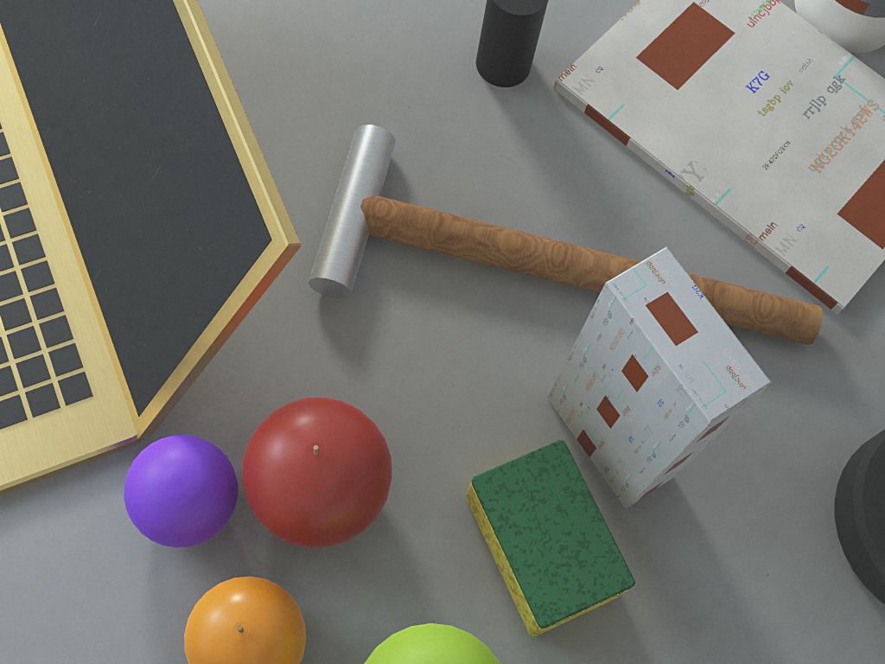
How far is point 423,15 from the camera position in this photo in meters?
0.799

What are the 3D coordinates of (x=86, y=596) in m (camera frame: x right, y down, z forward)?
(-0.195, 0.145, 0.638)

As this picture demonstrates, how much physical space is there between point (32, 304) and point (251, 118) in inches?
7.29

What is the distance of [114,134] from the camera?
63.8 centimetres

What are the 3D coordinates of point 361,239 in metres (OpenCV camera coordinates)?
(-0.049, -0.057, 0.709)

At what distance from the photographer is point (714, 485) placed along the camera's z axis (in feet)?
2.266

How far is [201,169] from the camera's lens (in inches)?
22.37

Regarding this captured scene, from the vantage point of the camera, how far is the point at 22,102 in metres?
0.734

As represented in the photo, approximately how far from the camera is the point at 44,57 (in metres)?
0.698

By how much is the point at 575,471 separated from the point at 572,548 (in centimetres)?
4.3

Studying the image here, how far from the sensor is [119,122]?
63.1 centimetres

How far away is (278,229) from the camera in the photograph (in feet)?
1.713

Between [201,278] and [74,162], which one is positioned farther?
[74,162]

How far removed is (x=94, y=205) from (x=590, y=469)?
327 mm

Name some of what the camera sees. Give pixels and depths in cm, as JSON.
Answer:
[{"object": "box", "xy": [652, 377], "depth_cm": 55.3}, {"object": "sponge", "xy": [548, 537], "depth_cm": 63.1}]

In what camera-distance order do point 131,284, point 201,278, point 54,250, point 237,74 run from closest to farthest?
1. point 201,278
2. point 131,284
3. point 54,250
4. point 237,74

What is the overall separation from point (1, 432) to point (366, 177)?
0.261 metres

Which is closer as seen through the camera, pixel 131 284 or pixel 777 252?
pixel 131 284
